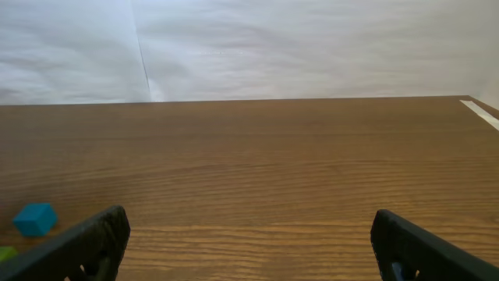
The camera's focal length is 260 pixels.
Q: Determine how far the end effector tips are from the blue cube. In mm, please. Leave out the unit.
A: 316
